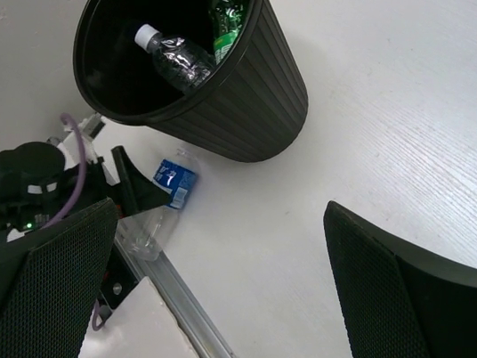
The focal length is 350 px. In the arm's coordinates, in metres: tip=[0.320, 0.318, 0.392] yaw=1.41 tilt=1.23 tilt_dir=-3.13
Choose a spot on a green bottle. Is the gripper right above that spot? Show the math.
Green bottle: at (229, 2)
Going straight down, the gripper lands at: (352, 254)
Offset right in the image: about -0.084 m
Offset up in the image: about 0.279 m
Image right, in the arm's axes = (cos(yaw), sin(yaw)) = (cos(1.41), sin(1.41)) = (0.160, 0.987)
Image up, in the arm's axes = (-sin(yaw), cos(yaw)) = (-0.987, 0.160)
Move = offset right * image right + offset up * image up = -0.084 * (0.160, 0.987) + 0.279 * (-0.987, 0.160) = (-0.289, -0.038) m
New position = tip + move = (0.320, 0.318) + (-0.289, -0.038) = (0.031, 0.280) m
Length of the move = sqrt((-0.289)^2 + (-0.038)^2) = 0.291 m
Lined up (within 0.02 m)? 0.291 >= 0.02, so no
